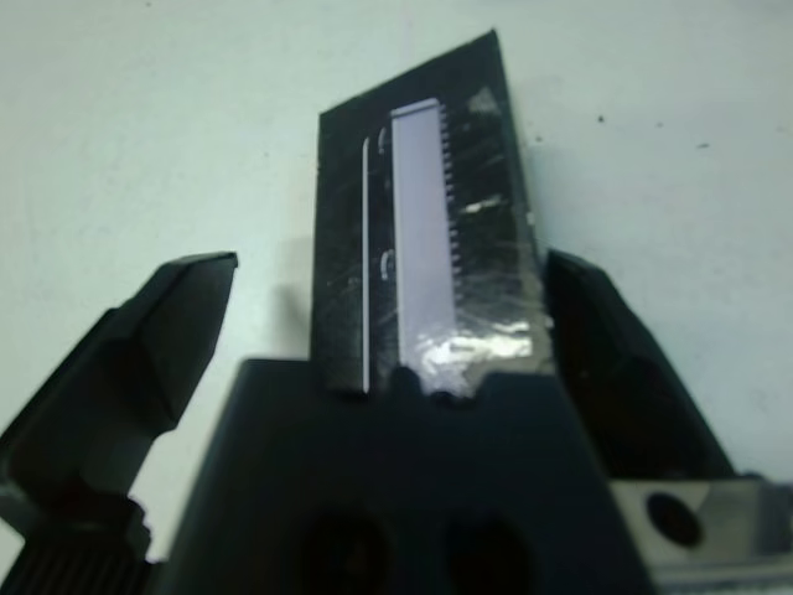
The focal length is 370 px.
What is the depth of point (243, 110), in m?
0.15
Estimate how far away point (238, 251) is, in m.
0.13
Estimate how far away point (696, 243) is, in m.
0.10
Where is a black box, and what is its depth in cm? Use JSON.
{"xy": [428, 285], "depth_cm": 9.1}
